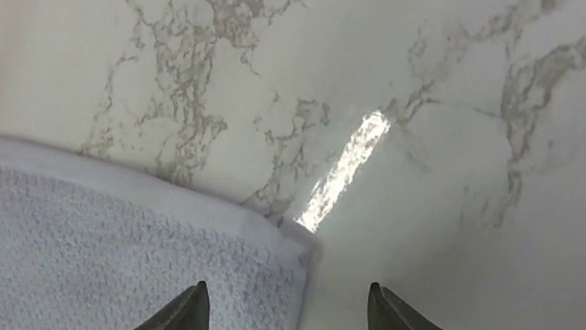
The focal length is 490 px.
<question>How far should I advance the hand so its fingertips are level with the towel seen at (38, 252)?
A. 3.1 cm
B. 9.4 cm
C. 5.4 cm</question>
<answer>C</answer>
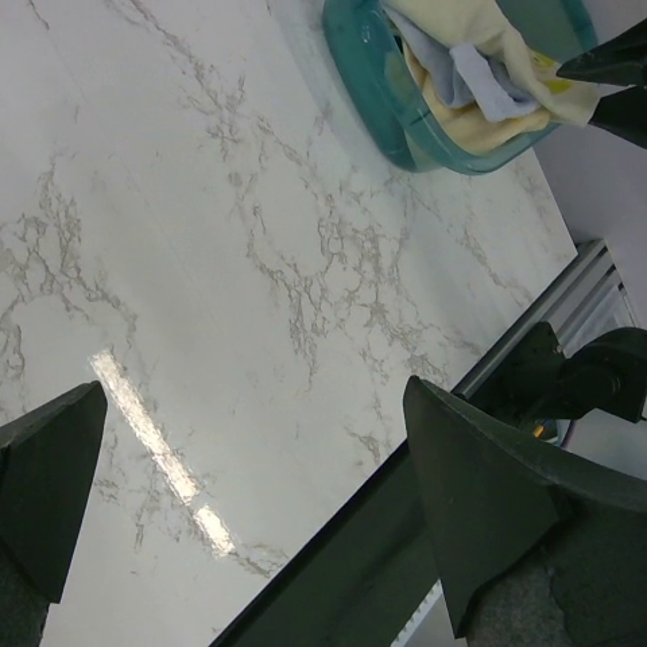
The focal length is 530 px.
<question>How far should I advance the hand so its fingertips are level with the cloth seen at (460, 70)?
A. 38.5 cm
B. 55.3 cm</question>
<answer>A</answer>
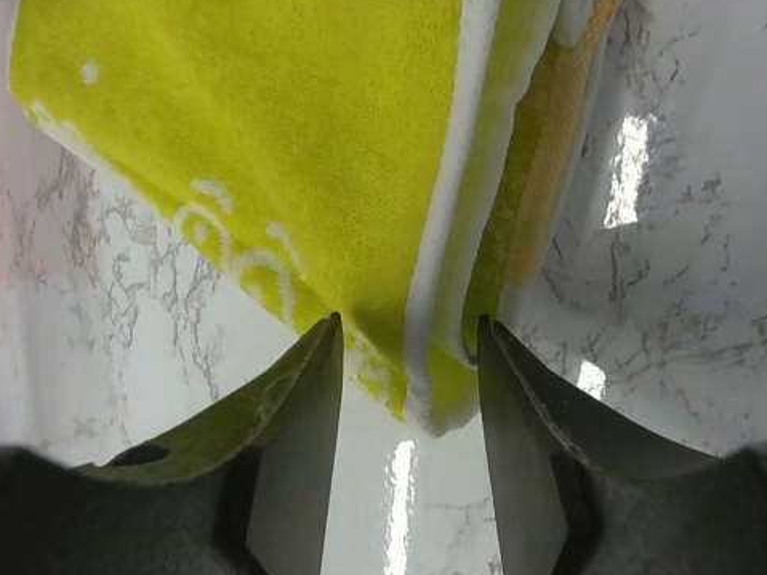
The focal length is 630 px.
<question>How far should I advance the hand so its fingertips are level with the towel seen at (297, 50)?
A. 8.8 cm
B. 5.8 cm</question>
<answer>B</answer>
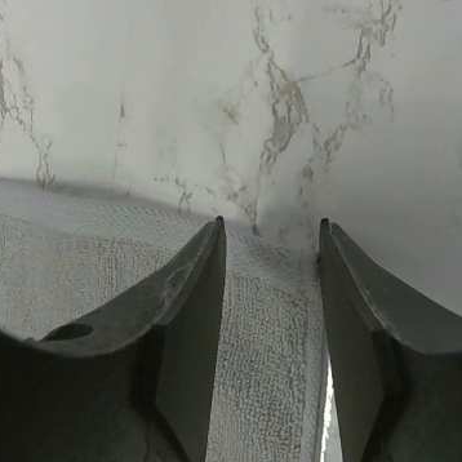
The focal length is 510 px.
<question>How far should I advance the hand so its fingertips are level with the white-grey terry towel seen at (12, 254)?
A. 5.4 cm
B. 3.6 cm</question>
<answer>B</answer>
